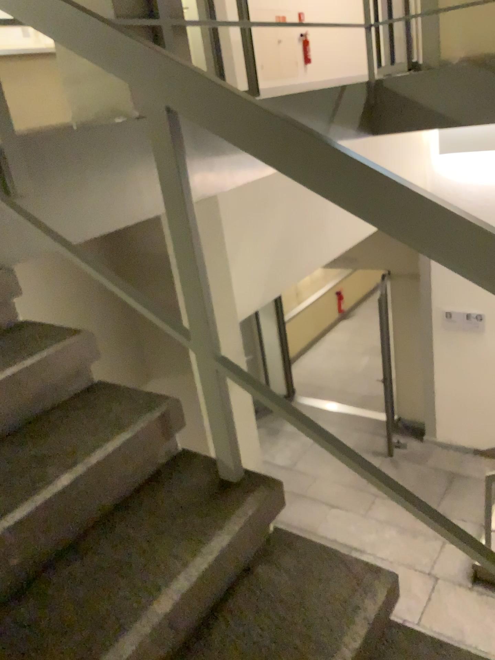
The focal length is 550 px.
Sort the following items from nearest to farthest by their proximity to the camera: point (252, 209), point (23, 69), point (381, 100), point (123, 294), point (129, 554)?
point (129, 554) → point (123, 294) → point (23, 69) → point (252, 209) → point (381, 100)

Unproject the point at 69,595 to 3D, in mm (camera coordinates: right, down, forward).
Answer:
(-344, 531, 1078)

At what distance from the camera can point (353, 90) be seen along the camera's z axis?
3.47m

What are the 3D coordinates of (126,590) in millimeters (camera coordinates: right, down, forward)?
(-233, 519, 1073)

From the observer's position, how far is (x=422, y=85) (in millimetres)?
3674

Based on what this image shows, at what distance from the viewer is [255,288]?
3.24 m

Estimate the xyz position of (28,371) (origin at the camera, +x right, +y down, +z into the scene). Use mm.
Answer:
(-549, 122, 1393)

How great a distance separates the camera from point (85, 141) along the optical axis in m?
1.85

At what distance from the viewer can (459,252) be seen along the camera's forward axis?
2.73 feet

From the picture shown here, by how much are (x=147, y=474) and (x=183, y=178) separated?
0.74m

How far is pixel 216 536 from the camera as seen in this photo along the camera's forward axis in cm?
118

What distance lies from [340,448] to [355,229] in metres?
3.28

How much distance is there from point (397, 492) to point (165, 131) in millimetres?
852

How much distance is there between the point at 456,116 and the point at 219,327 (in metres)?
2.06

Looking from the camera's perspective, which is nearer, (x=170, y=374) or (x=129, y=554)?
(x=129, y=554)

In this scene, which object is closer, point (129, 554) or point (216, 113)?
point (216, 113)

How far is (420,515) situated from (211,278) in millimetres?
1702

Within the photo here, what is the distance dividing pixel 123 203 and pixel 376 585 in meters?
1.48

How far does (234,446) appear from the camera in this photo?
1326 millimetres

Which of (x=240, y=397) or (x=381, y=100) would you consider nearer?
(x=240, y=397)

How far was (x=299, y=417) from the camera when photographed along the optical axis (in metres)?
1.17

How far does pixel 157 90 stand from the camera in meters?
1.01

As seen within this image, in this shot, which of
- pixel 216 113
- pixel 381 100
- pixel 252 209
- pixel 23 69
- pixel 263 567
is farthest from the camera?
pixel 381 100
